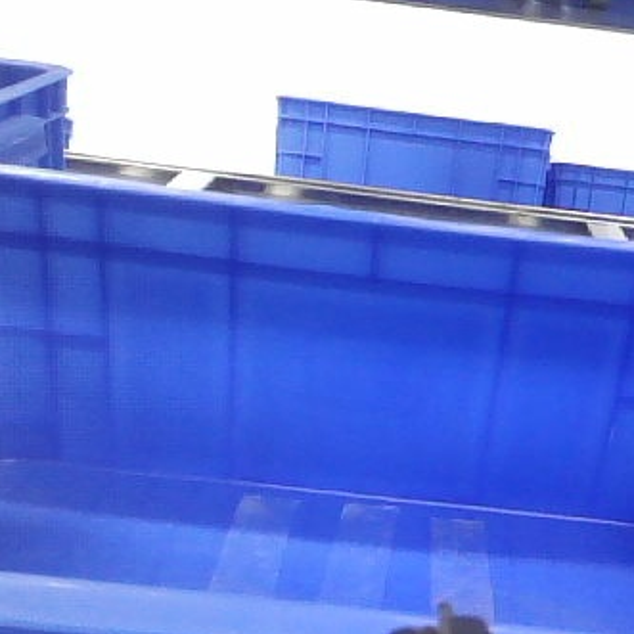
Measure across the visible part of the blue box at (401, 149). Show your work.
Physical span: about 41.9 cm
Opposite edges: (278, 135), (546, 167)
Span in pixels = sqrt((546 - 278)^2 + (167 - 135)^2) = 270 px
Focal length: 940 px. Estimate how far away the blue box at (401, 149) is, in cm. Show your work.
Depth = focal length * physical span / span in pixels = 940 * 41.9 / 270 = 145.9 cm
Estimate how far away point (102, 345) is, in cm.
48.9
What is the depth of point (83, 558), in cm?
45.6
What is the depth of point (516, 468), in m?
0.517
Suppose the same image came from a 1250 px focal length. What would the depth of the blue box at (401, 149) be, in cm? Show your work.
Depth = focal length * physical span / span in pixels = 1250 * 41.9 / 270 = 194.0 cm
